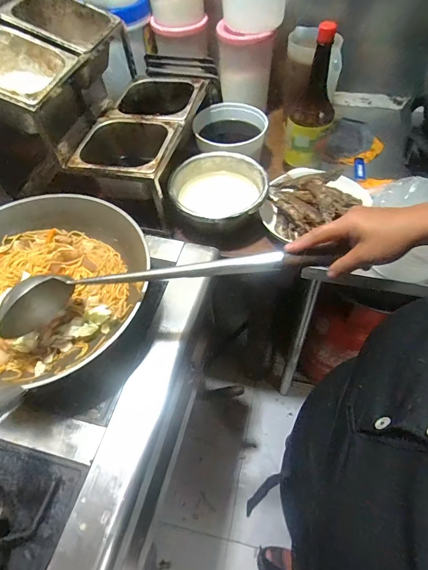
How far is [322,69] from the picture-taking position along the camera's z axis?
0.718 m

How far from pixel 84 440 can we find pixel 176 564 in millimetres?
854

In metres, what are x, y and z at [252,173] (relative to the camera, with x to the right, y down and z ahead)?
(0.082, -0.235, 0.742)

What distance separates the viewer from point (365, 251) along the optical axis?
1.233ft

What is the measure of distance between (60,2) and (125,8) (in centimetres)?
20.5

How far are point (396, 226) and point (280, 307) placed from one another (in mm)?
903

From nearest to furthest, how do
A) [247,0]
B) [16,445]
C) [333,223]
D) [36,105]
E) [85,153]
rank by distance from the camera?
[333,223] → [16,445] → [36,105] → [85,153] → [247,0]

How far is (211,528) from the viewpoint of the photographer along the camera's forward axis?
1.083 metres

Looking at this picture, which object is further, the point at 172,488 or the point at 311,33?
the point at 172,488

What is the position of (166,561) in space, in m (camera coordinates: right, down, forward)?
(-0.145, 0.845, 1.031)

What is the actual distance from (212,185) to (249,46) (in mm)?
355

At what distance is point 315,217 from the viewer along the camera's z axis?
67.5 cm

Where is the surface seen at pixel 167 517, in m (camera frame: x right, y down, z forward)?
(-0.146, 0.741, 1.083)

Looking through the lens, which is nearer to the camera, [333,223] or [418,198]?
[333,223]

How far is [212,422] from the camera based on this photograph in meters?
1.229

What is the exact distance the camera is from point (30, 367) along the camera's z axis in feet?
1.655

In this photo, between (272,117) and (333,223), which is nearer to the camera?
(333,223)

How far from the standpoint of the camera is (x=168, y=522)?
107.7cm

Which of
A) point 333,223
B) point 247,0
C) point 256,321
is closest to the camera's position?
point 333,223

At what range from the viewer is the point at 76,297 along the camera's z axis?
566 mm

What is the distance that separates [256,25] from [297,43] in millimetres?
165

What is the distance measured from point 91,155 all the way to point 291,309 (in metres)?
0.811

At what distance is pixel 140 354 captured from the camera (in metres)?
0.548
